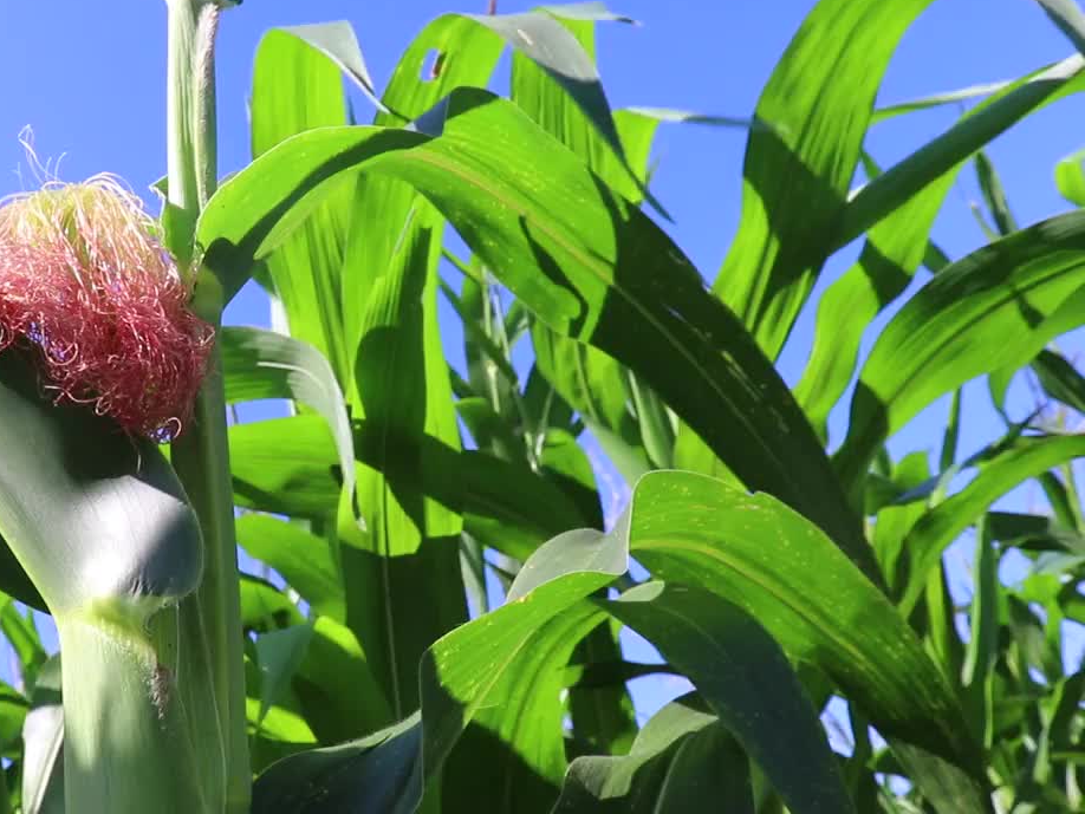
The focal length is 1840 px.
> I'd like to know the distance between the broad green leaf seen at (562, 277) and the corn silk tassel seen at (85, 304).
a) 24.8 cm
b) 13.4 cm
a
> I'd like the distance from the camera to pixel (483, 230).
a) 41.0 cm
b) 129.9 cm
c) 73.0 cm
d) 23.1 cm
c
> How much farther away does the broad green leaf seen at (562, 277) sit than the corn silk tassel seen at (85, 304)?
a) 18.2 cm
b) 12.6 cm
a
